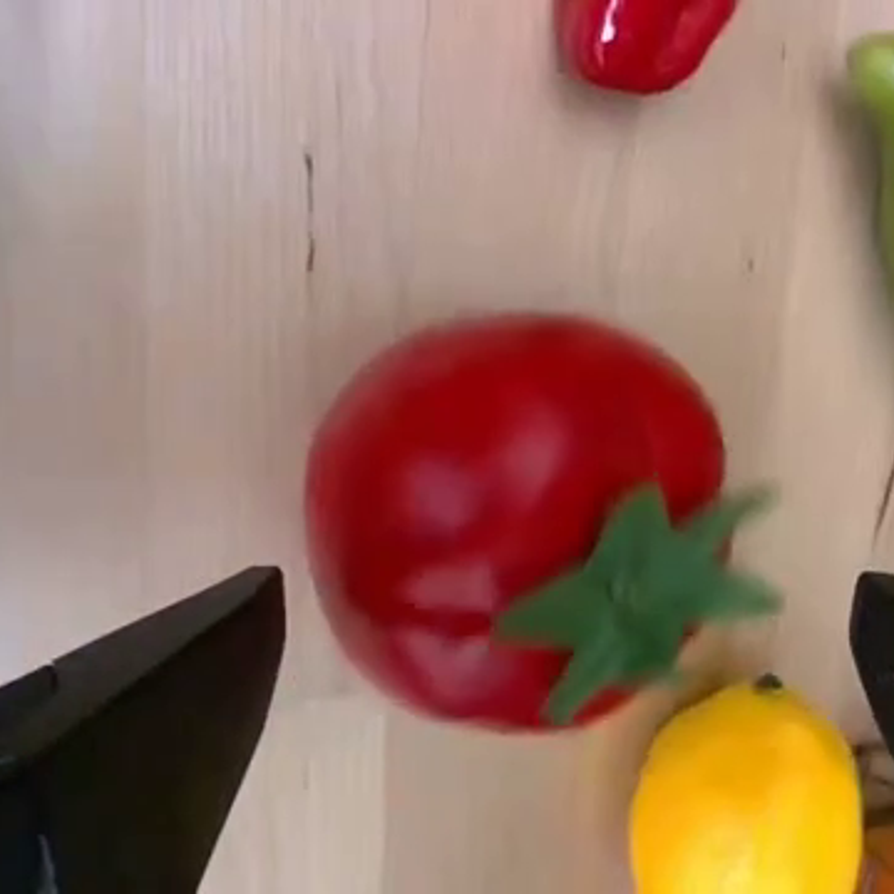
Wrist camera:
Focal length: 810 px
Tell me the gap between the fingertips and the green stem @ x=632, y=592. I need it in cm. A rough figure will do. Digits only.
1
